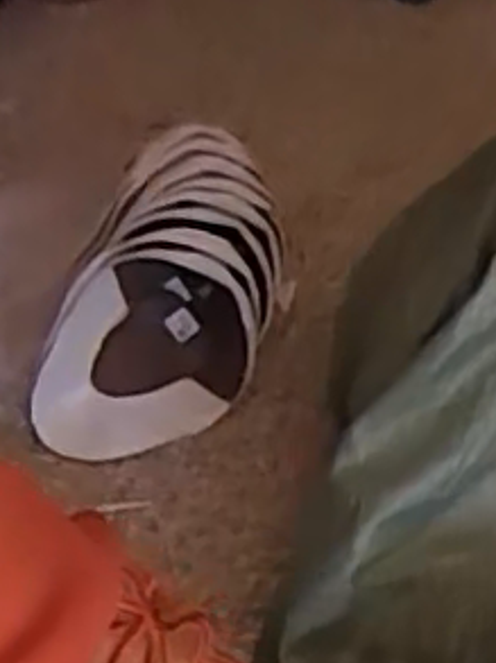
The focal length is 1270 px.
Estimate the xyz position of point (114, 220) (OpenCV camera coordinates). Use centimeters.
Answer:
(-12.2, -10.0, 116.9)

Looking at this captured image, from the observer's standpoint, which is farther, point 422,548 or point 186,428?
point 186,428

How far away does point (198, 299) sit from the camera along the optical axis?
1.153 metres

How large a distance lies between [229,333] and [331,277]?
0.153m

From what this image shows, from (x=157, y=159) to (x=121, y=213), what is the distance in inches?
2.57

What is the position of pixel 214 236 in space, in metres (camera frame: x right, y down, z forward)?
(-0.031, -0.085, 1.158)

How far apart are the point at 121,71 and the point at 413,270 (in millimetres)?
699

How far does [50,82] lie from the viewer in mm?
1593

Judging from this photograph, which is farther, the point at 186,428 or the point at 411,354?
the point at 186,428

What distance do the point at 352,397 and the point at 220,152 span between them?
0.355 metres

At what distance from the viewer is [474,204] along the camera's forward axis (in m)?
0.952

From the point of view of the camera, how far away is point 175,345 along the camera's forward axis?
45.42 inches

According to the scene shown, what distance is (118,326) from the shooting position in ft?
3.757

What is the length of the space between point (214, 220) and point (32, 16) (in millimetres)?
555

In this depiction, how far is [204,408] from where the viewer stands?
114.8 cm

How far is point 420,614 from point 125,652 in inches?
24.24

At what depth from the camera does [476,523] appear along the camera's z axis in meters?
0.892

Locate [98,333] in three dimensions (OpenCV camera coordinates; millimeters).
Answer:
(-135, 2, 1148)

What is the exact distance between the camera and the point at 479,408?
869mm

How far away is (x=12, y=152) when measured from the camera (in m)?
1.414
